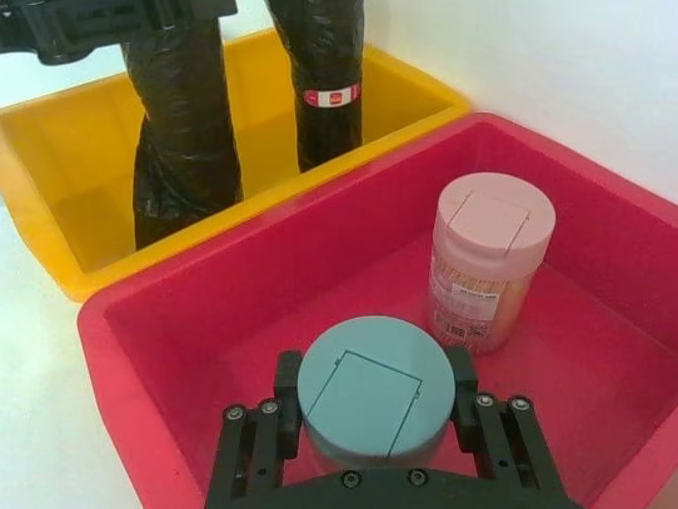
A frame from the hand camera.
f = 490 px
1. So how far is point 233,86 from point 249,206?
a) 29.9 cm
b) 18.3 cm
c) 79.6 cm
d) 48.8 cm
b)
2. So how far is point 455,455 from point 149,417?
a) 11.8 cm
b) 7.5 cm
a)
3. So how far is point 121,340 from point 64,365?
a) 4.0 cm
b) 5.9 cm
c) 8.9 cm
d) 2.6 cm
c)
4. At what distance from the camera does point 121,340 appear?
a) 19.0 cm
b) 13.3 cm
a)
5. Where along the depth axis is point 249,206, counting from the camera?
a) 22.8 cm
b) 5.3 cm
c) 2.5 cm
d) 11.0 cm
a)
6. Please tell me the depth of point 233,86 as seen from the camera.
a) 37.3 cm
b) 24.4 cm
a)
